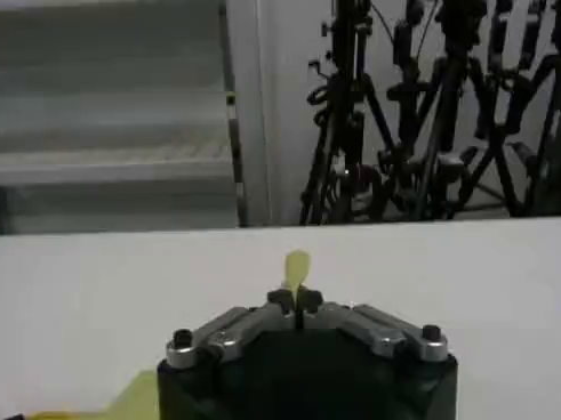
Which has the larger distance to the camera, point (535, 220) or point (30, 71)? Point (30, 71)
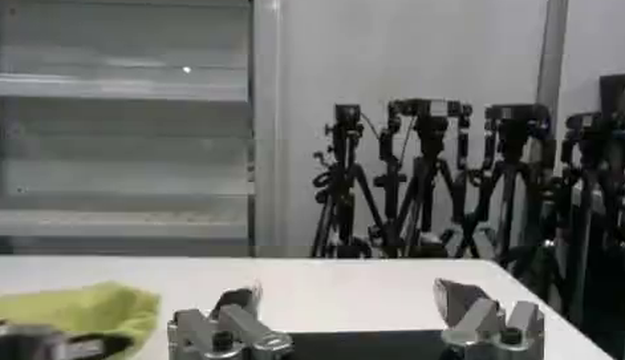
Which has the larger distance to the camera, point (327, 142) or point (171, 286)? Point (327, 142)
